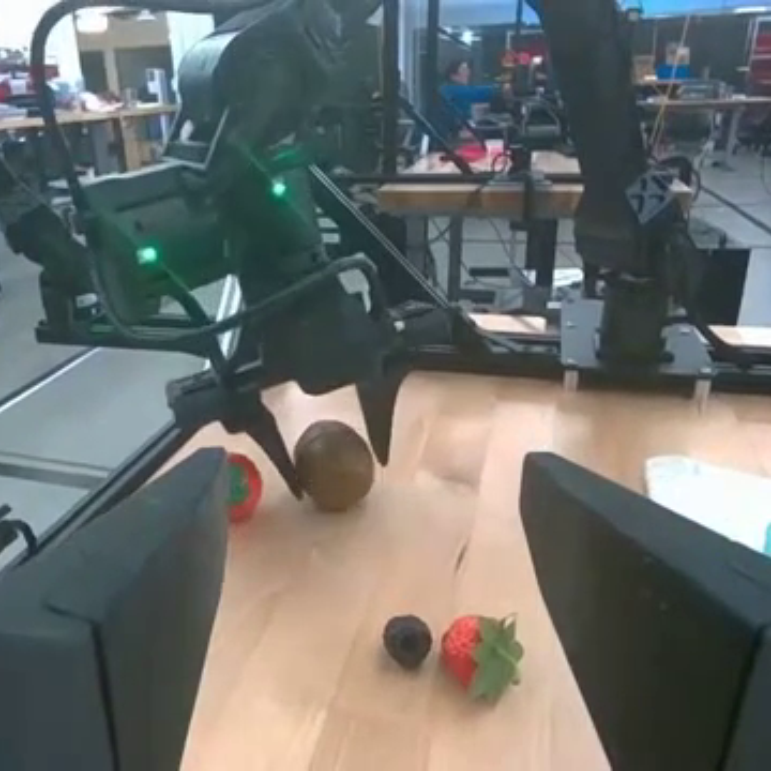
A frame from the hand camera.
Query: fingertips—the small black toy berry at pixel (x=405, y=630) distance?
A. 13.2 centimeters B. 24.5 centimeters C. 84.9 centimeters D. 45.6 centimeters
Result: B
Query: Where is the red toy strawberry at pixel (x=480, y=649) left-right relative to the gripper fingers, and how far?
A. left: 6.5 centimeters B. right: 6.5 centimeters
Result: B
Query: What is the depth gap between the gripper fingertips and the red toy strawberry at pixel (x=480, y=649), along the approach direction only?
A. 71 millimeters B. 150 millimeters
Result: B
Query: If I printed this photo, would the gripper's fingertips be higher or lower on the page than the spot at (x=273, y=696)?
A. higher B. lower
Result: A
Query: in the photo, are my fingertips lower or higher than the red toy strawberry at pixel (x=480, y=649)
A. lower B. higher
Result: B
